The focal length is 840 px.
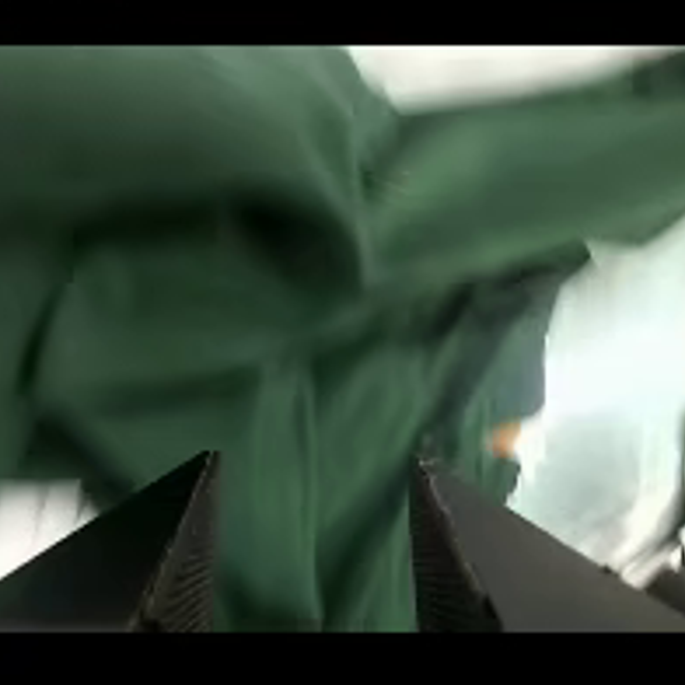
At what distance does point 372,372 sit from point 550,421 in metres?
0.191

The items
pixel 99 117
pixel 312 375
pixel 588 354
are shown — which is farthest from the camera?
pixel 588 354

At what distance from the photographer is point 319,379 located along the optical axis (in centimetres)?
38.7

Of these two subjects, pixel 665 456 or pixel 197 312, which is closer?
pixel 197 312

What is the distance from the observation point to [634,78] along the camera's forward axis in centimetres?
54.3

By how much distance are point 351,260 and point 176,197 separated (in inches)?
3.51

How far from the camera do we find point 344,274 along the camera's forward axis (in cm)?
36.9

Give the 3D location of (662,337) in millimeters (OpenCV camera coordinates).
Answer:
(248, -4, 657)

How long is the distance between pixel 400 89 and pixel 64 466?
222mm

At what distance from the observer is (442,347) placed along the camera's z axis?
0.446 m

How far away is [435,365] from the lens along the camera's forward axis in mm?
445

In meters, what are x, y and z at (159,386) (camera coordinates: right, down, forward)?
(-0.069, 0.017, 0.317)

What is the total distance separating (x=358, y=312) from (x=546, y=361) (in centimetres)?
19.1

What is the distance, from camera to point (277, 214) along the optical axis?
338 millimetres

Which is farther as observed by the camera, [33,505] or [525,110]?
[525,110]

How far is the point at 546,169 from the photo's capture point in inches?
18.45

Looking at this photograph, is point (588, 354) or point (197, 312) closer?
point (197, 312)

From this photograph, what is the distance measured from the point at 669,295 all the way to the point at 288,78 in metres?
0.427

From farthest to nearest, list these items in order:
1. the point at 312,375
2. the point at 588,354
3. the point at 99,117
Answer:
the point at 588,354 → the point at 312,375 → the point at 99,117

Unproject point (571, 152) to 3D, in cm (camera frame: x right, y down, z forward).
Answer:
(13.0, -10.8, 48.1)

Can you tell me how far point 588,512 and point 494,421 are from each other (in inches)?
6.81

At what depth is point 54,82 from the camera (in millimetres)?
264

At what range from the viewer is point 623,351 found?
2.008 ft
